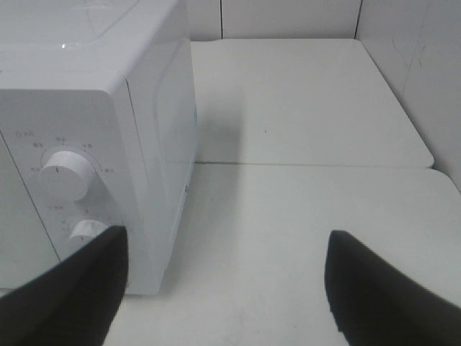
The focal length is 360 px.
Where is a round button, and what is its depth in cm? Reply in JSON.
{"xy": [68, 174], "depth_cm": 26.9}
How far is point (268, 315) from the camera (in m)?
0.367
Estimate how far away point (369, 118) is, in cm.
65.6
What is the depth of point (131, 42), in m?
0.310
